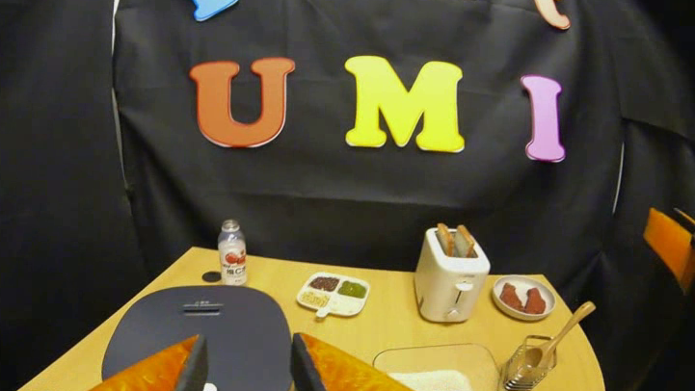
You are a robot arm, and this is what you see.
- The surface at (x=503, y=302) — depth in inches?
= 25.9
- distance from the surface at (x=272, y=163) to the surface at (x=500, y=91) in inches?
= 29.7
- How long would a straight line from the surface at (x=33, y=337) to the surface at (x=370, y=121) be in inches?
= 50.8
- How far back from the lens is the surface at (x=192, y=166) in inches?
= 33.8
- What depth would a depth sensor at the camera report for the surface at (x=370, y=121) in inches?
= 34.1
